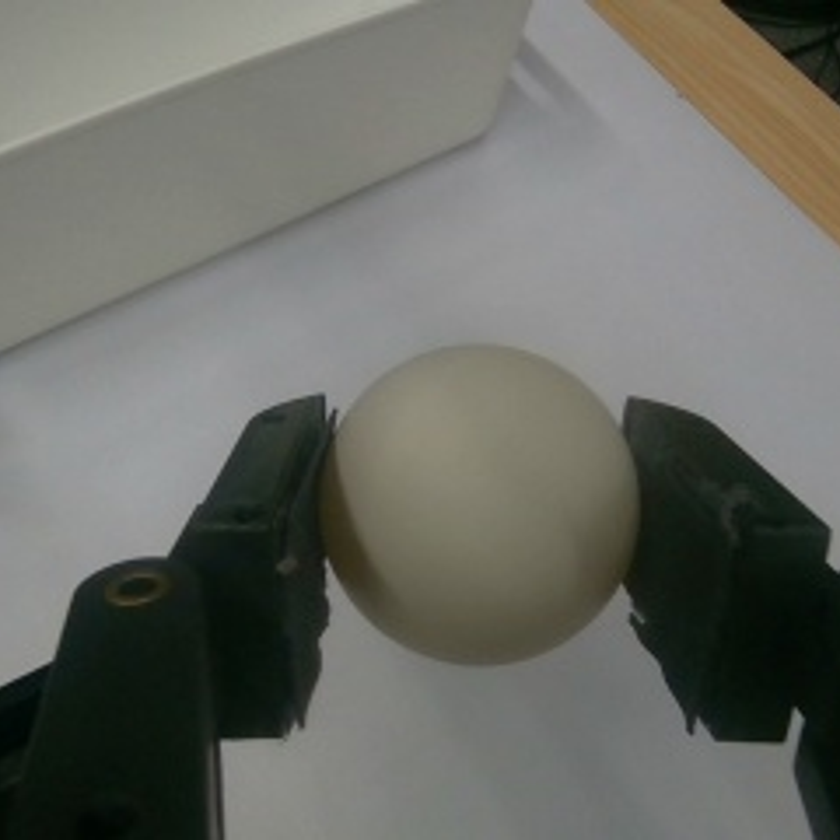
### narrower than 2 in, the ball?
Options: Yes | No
Yes

